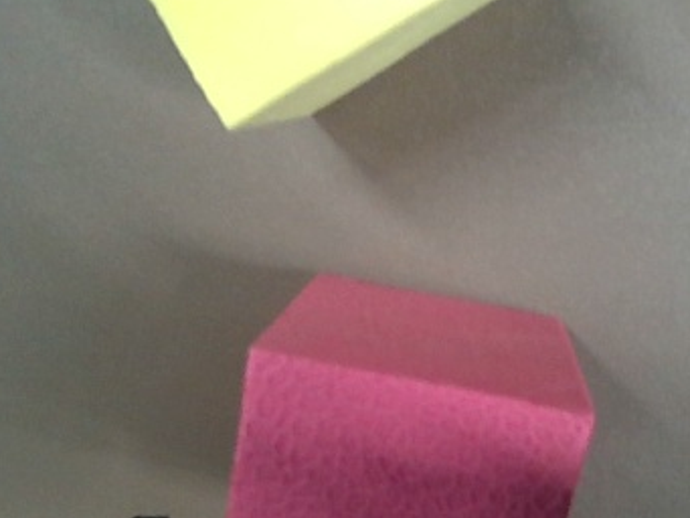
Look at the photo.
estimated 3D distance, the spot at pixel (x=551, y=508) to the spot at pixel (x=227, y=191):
0.10 meters.
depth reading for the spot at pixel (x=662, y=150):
0.17 meters.
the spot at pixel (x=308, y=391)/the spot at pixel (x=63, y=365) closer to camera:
The spot at pixel (x=308, y=391).
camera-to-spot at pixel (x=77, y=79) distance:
0.19 meters.
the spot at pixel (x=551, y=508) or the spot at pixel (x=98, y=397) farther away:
The spot at pixel (x=98, y=397).
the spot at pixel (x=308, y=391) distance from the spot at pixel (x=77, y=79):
0.10 meters.
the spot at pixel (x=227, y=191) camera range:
0.19 meters.
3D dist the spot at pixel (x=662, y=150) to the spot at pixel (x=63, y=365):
0.15 meters.
